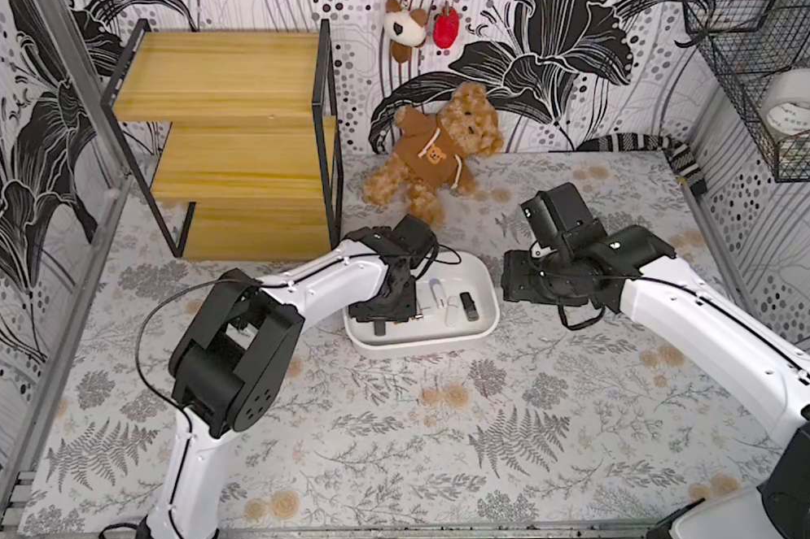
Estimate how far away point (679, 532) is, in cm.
63.7
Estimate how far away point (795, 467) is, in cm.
43.7
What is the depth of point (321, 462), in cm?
85.3
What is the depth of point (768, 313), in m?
1.03
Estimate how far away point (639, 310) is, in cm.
55.7
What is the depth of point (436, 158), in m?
1.13
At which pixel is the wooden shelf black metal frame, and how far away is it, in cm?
(250, 115), 81.2 cm
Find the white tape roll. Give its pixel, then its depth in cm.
(803, 97), 73.5 cm
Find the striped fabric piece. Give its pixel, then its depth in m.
(680, 152), 1.232 m
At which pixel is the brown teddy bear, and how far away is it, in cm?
(431, 156), 112.5 cm
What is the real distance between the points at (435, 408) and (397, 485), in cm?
12.6
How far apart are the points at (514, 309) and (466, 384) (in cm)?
16.4
